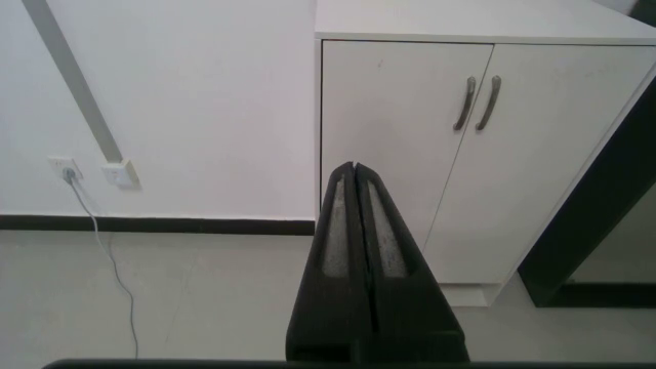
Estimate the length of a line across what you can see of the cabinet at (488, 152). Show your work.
True size: about 53.0 cm
Edges: (318, 152), (597, 152)
Size in the image = 597 - 318 = 279 px
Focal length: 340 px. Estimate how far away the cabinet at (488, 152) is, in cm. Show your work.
Distance from the camera = focal length * true size / size in the image = 340 * 53.0 / 279 = 64.6 cm
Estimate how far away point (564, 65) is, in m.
0.52
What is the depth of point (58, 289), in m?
1.07
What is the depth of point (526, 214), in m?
0.76
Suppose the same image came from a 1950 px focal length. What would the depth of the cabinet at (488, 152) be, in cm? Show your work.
Distance from the camera = focal length * true size / size in the image = 1950 * 53.0 / 279 = 370.4 cm
